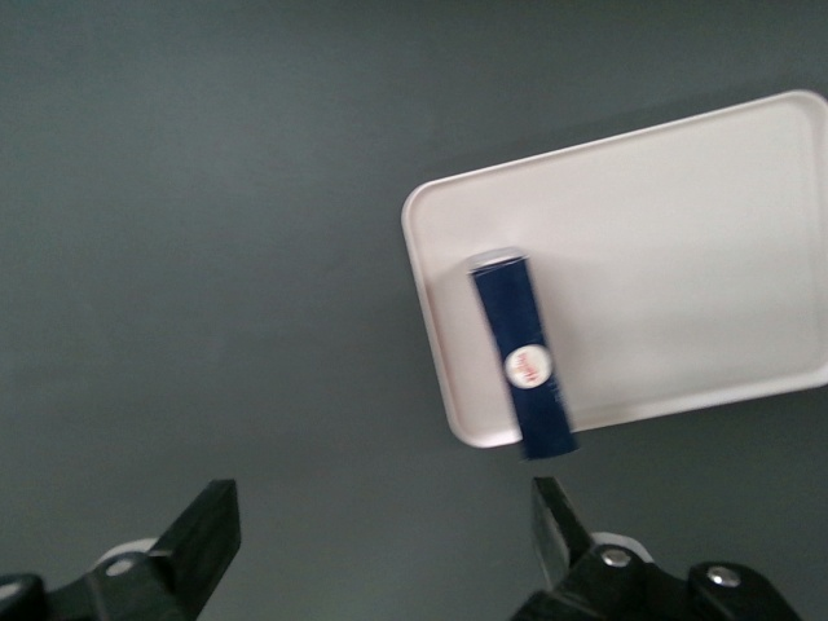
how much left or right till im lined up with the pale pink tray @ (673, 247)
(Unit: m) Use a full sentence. To be in line with the pale pink tray, the fingertips should slide 0.237 m right.
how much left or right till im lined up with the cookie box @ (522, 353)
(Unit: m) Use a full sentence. To be in line with the cookie box, the fingertips should slide 0.093 m right.
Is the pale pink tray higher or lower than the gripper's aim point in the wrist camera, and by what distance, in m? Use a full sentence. In the wrist view, the vertical jog that puts the tool tip in line with the pale pink tray is 0.067 m up.
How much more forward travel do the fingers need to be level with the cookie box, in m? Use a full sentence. Along where the gripper points, the separation between its tips and the cookie box is 0.220 m.
